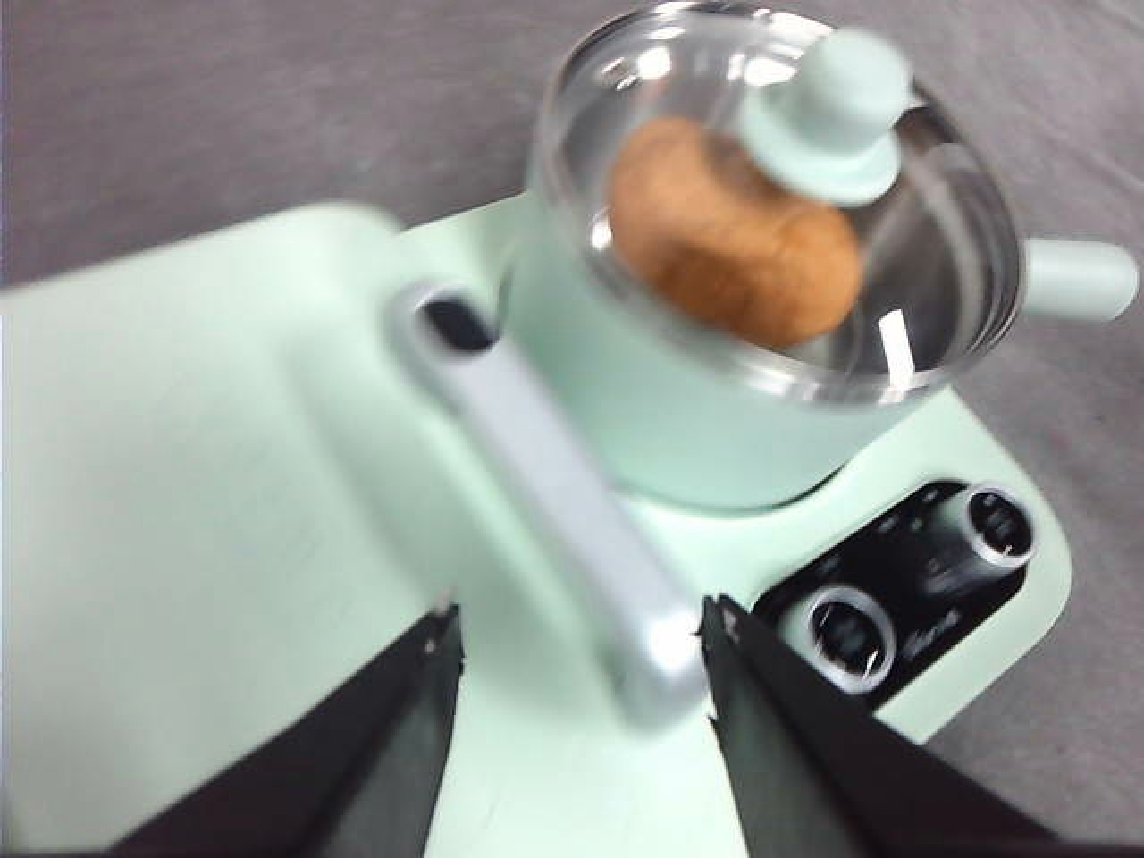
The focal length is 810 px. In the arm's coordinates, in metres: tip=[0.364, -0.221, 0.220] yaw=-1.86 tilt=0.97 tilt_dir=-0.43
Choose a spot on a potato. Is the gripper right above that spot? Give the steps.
Potato: pixel (730, 227)
Where the gripper would land: (512, 769)
Error right in the image ≈ 0.055 m
Error up in the image ≈ 0.152 m
Image right, in the arm's axes = (cos(yaw), sin(yaw)) = (cos(-1.86), sin(-1.86)) = (-0.285, -0.958)
Image up, in the arm's axes = (-sin(yaw), cos(yaw)) = (0.958, -0.285)
Move = error right × image right + error up × image up = 0.055 × (-0.285, -0.958) + 0.152 × (0.958, -0.285) = (0.130, -0.096) m
Target = tip + move = (0.364, -0.221) + (0.130, -0.096) = (0.494, -0.317) m
Distance to move = √(0.130² + (-0.096)²) = 0.162 m
Lined up (within 0.02 m)? 0.162 ≥ 0.02, so no
